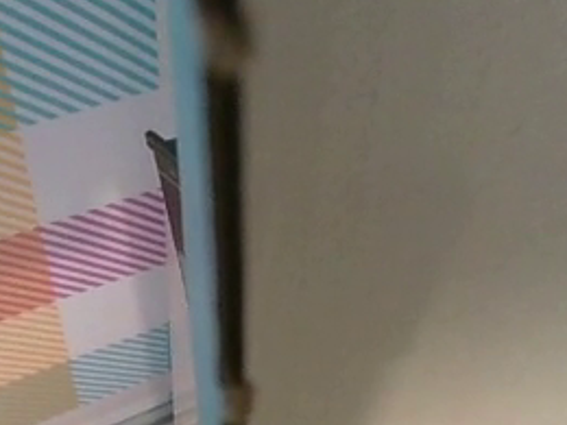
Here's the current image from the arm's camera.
Q1. Tell me how far into the scene the point at <129, 356> sits, measured from the camera. Measure in inches. Round it.
A1. About 28 inches.

Q2. Tell me how far into the scene the point at <99, 293> sits, measured from the camera. Measure in inches. Round it.
A2. About 25 inches.

Q3. Tell me how far into the scene the point at <16, 269> sits, measured from the camera. Measure in inches. Round it.
A3. About 22 inches.

Q4. Tell me how far into the scene the point at <158, 190> sits, measured from the camera. Measure in inches. Round it.
A4. About 23 inches.

Q5. Tell me how far into the scene the point at <88, 144> sits, measured from the camera. Measure in inches. Round it.
A5. About 20 inches.

Q6. Tell me how far into the scene the point at <114, 286> sits, measured from the camera. Measure in inches. Round it.
A6. About 25 inches.

